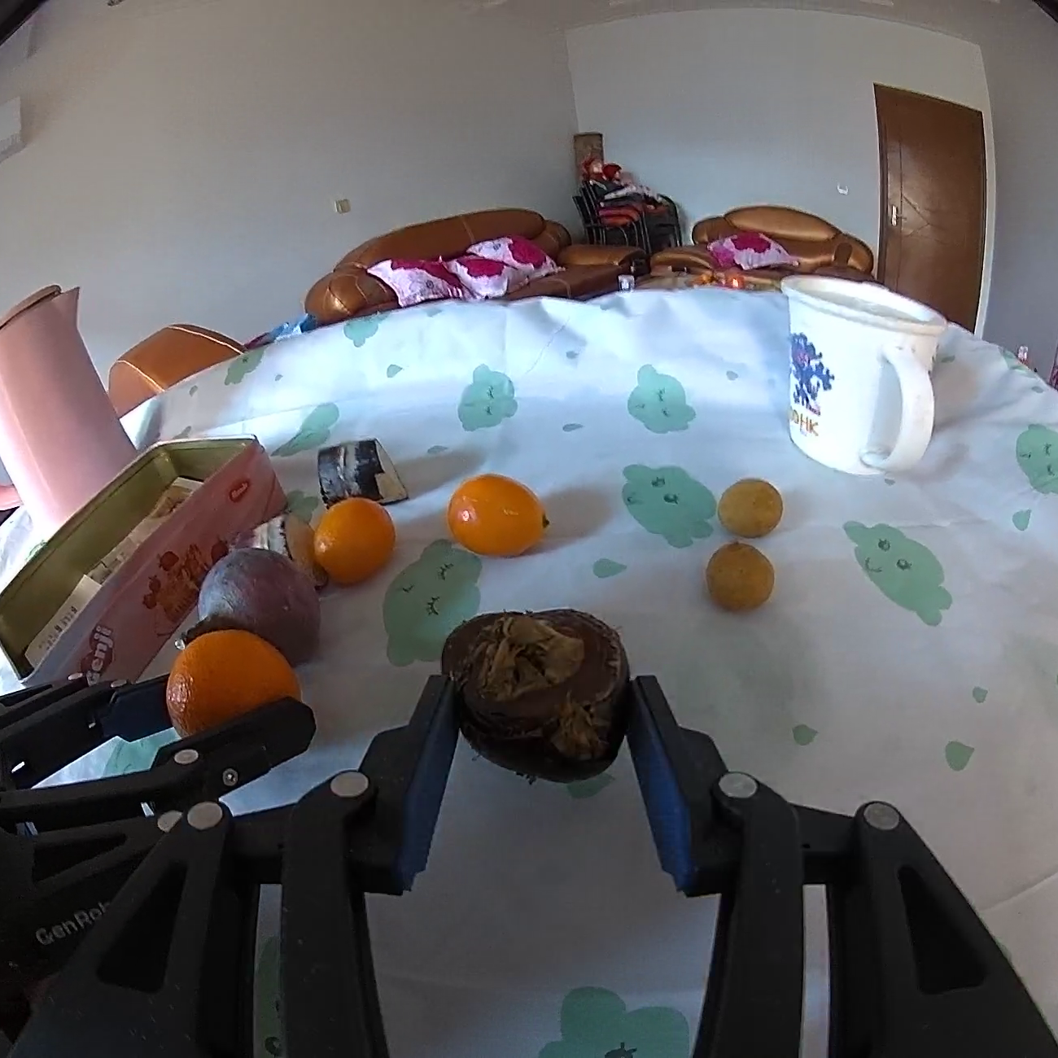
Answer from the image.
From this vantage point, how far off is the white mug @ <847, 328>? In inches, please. 7.5 inches.
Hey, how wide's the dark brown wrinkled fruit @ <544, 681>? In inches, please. 1.5 inches wide.
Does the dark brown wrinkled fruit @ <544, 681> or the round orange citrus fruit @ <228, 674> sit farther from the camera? the round orange citrus fruit
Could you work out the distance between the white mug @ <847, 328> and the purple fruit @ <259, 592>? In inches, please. Straight line: 11.2 inches.
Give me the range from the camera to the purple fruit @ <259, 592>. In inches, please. It's roughly 6.4 inches from the lens.
